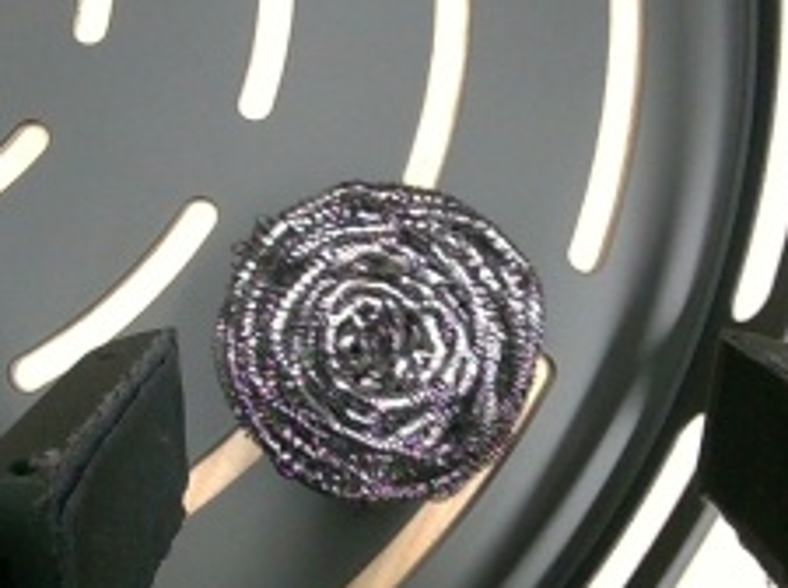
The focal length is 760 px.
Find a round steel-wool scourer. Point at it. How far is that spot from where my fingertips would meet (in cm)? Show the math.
Where the fingertips would meet: pixel (443, 379), depth ≈ 11.4 cm
Round steel-wool scourer: pixel (379, 320), depth ≈ 12.7 cm
Ahead = object depth - fingertip depth = 12.7 - 11.4 = 1.3 cm
Right of the fingertips ≈ -0.9 cm
Down from the fingertips ≈ -0.9 cm
Distance = √(ahead² + right² + down²) = √(1.3² + (-0.9)² + (-0.9)²) = 1.8 cm
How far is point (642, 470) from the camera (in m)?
0.166
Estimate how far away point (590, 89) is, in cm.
17.4
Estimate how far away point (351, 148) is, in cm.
17.1
